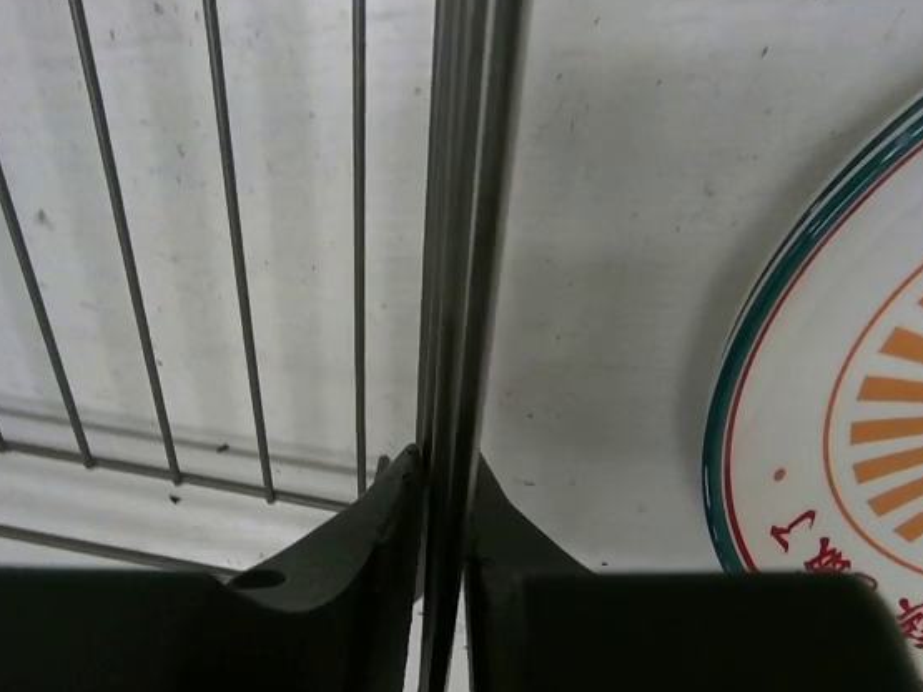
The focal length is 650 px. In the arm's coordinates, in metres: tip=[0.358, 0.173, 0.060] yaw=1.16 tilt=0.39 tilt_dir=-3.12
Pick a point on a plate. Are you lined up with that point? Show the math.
Plate: pixel (852, 454)
Spot straight below the gripper: (475, 366)
Offset right in the image ≈ 0.102 m
Offset up in the image ≈ -0.010 m
Image right, in the arm's axes = (cos(yaw), sin(yaw)) = (cos(1.16), sin(1.16)) = (0.399, 0.917)
Image up, in the arm's axes = (-sin(yaw), cos(yaw)) = (-0.917, 0.399)
Move = offset right * image right + offset up * image up = 0.102 * (0.399, 0.917) + (-0.010) * (-0.917, 0.399) = (0.050, 0.090) m
Target = tip + move = (0.358, 0.173) + (0.050, 0.090) = (0.408, 0.263) m
Length of the move = sqrt(0.050^2 + 0.090^2) = 0.103 m
Lined up (within 0.02 m)? 0.103 >= 0.02, so no
